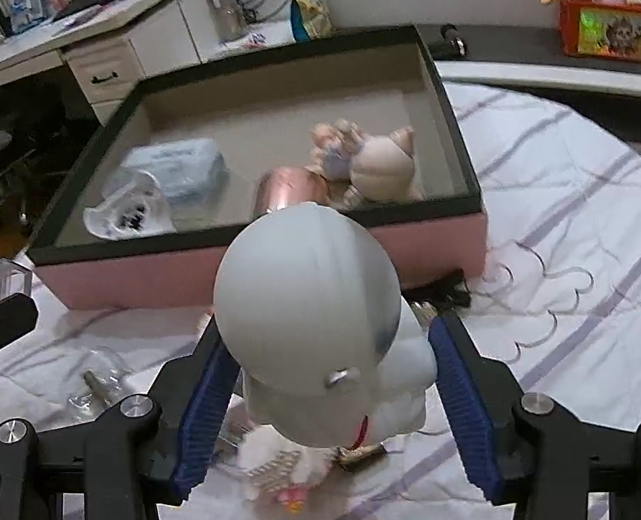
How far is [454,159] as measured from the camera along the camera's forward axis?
9.72 inches

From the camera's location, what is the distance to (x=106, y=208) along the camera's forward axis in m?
0.267

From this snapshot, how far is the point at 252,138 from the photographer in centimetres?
36.7

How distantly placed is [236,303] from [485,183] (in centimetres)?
22.7

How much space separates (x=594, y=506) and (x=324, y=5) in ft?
4.651

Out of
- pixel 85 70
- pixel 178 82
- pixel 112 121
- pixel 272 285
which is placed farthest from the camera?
pixel 85 70

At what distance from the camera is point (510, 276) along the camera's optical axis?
0.729 ft

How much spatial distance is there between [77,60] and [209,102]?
3.378 feet

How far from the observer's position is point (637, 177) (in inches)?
9.50

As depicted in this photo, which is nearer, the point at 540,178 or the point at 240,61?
the point at 540,178

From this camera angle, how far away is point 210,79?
38.9cm

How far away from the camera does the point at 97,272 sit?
9.77 inches

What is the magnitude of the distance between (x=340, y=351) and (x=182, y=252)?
16.1 cm

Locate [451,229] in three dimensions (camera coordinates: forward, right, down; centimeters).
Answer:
(20.7, 6.3, -1.4)

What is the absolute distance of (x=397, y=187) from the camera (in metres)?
0.260

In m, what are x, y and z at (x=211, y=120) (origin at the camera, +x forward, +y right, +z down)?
(0.408, -0.107, -0.134)

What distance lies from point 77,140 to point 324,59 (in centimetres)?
207.8

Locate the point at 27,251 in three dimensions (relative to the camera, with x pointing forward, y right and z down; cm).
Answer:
(24.7, -19.3, 0.0)

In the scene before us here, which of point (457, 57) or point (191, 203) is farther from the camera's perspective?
point (457, 57)

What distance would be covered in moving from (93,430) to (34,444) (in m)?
0.014

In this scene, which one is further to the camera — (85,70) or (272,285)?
(85,70)

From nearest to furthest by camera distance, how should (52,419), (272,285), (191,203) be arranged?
1. (272,285)
2. (52,419)
3. (191,203)

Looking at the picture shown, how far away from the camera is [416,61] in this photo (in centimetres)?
35.6
